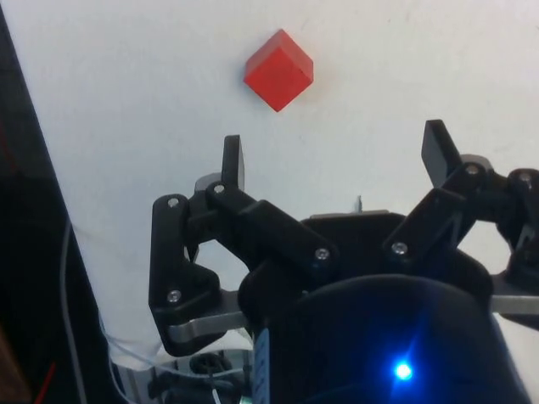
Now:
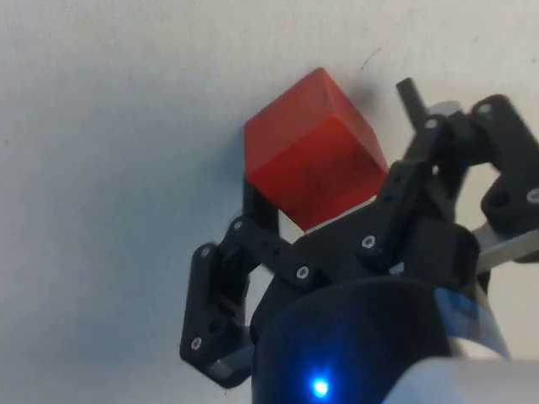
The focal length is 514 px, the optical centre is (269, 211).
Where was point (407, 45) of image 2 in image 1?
[323, 15]
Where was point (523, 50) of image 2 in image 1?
[382, 15]
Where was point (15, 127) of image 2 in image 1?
[139, 65]
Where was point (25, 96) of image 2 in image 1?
[144, 49]
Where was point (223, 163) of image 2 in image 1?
[239, 82]
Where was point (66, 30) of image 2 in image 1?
[163, 16]
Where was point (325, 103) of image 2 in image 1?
[277, 43]
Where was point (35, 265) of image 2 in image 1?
[145, 145]
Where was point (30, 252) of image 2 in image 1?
[143, 137]
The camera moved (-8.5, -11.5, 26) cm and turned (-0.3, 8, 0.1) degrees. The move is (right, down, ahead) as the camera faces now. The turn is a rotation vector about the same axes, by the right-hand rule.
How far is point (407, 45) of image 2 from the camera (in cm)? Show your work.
Match in image 1: (323, 15)
Lens distortion: small
Without the rotation = (323, 15) rotated by (0.3, -8, -0.1) degrees = (251, 13)
Parallax in x = 251 - 407 = -156 px
Pixels from centre = 251 - 269 = -18 px
Depth = (focal length * move right - pixels from centre * move ahead) / parallax = (514 * (-8.5) - (-18) * 26) / (-156) = (-4369 - (-468)) / (-156) = -3901 / (-156) = 25.0 cm
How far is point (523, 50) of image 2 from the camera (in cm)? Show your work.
Match in image 1: (382, 15)
Lens distortion: small
Without the rotation = (382, 15) rotated by (0.3, -8, -0.1) degrees = (308, 16)
Parallax in x = 308 - 523 = -215 px
Pixels from centre = 308 - 269 = 39 px
Depth = (focal length * move right - pixels from centre * move ahead) / parallax = (514 * (-8.5) - 39 * 26) / (-215) = (-4369 - 1014) / (-215) = -5383 / (-215) = 25.0 cm
